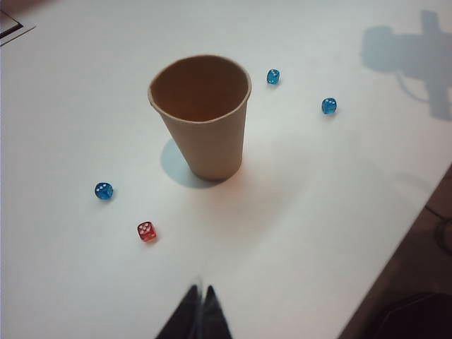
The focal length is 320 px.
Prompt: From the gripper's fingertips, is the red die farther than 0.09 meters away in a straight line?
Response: Yes.

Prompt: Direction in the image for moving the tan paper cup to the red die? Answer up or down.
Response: down

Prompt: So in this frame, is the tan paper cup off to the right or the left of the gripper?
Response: left

